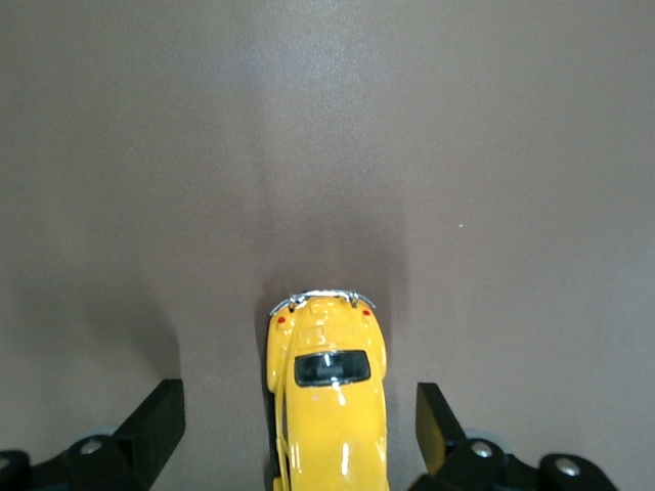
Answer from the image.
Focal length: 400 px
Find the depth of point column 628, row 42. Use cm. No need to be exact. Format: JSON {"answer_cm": 17}
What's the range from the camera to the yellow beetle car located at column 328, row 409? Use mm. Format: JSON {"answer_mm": 132}
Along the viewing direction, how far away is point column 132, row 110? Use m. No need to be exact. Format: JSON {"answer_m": 0.14}
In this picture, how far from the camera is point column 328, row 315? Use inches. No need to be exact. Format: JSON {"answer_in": 6}
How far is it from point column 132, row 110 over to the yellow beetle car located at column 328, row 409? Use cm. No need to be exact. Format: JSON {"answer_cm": 13}
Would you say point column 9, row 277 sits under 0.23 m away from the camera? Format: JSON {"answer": true}
